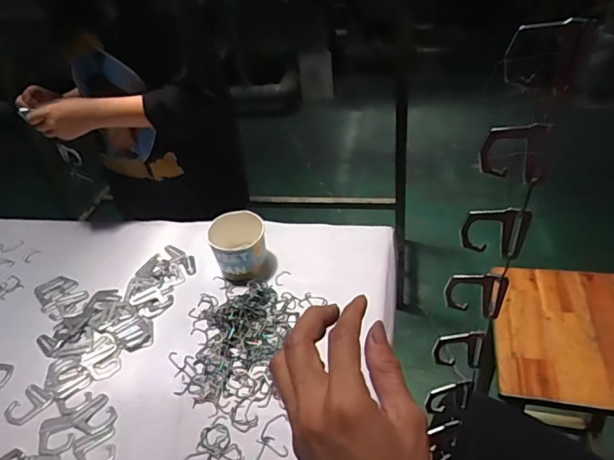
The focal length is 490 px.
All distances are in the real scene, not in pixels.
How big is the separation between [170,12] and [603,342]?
92.7 cm

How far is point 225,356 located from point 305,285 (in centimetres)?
17.2

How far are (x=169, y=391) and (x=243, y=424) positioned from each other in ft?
0.380

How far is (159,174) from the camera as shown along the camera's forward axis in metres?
0.998

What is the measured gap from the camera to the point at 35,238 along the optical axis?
0.956 meters

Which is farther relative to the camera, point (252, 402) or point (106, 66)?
point (106, 66)

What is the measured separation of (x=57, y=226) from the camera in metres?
0.988

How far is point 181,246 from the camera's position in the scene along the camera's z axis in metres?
0.890

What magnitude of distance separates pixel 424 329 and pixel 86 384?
55.90 inches

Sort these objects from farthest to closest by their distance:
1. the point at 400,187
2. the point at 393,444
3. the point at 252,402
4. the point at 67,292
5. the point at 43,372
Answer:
the point at 400,187 > the point at 67,292 > the point at 43,372 > the point at 252,402 > the point at 393,444

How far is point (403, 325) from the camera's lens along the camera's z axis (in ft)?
6.125

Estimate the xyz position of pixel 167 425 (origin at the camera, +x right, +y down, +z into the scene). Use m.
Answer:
(-0.170, 0.238, 0.597)

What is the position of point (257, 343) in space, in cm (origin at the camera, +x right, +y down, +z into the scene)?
(-6.9, 15.7, 68.1)

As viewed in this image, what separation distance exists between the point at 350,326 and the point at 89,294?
66.2 cm

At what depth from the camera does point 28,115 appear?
826 millimetres

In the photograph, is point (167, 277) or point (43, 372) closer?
point (43, 372)

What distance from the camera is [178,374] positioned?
657mm

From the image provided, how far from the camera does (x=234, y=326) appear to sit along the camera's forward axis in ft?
2.305

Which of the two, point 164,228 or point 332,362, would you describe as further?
point 164,228

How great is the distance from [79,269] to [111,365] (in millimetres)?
248

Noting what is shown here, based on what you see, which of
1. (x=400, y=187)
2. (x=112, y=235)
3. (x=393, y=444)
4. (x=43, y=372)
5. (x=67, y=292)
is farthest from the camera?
(x=400, y=187)

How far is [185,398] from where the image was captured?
0.625 metres

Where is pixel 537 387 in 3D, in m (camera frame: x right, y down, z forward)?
(0.371, 0.255, 0.791)
